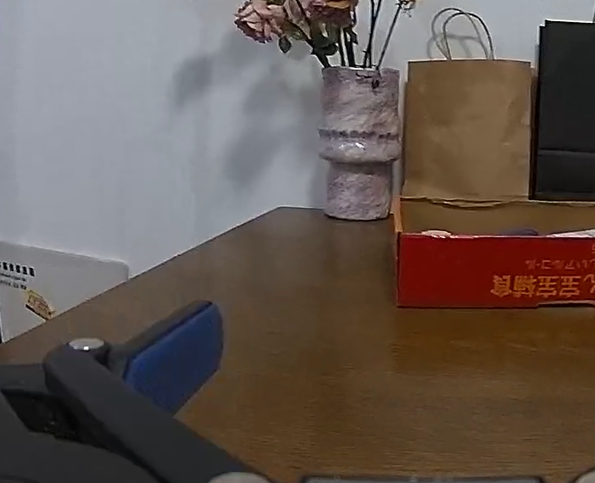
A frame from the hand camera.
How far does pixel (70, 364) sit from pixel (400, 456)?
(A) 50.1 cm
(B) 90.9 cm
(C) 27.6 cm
C
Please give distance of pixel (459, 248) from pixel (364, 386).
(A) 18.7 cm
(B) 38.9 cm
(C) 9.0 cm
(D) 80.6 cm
A
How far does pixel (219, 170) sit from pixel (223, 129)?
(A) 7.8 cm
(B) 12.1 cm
A
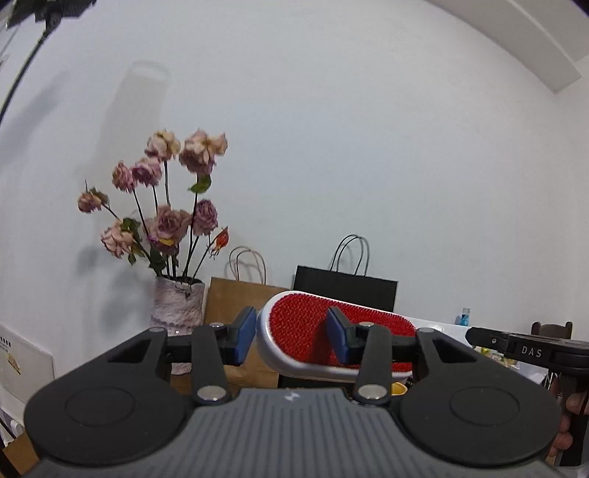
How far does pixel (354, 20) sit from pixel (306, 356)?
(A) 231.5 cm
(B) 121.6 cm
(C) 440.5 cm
B
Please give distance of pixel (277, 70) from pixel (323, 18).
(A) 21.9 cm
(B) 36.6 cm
B
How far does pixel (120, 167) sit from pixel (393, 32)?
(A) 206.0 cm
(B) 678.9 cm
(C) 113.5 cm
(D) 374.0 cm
C
